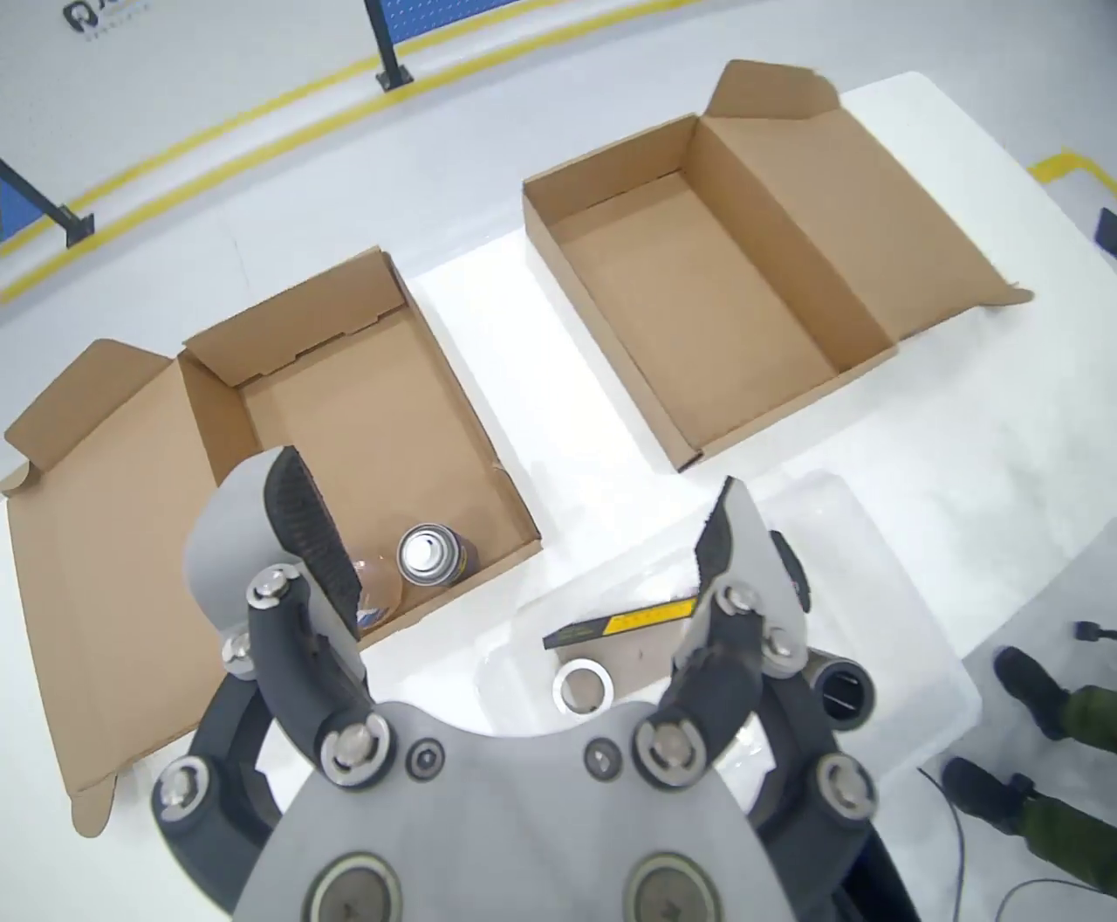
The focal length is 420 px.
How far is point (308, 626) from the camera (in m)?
0.083
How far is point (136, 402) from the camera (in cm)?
38.2
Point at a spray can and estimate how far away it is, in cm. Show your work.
Position in the image: (427, 555)
Endpoints: (437, 524), (437, 587)
Size in pixels = 587 - 524 = 63 px
Physical size ~ 4.3 cm
Depth = focal length * physical size / size in pixels = 420 * 4.3 / 63 = 28.7 cm
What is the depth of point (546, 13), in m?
1.786
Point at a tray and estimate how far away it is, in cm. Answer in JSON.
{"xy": [874, 560], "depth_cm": 28.4}
